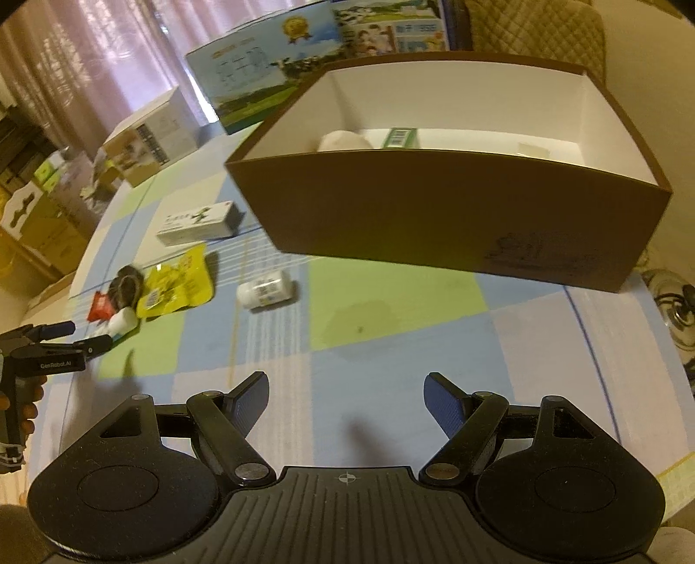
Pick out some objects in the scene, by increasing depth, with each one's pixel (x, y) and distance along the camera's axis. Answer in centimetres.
brown open box: [526, 167]; 16.0 cm
white pill bottle: [276, 286]; 28.2 cm
green white small box: [397, 138]; 30.5 cm
white round object: [125, 320]; 32.1 cm
white round object: [337, 140]; 33.4 cm
dark brown round object: [125, 290]; 33.4 cm
yellow snack packet: [169, 288]; 34.1 cm
red wrapped candy: [101, 308]; 35.4 cm
small white carton: [222, 220]; 36.2 cm
white cardboard box: [156, 136]; 51.6 cm

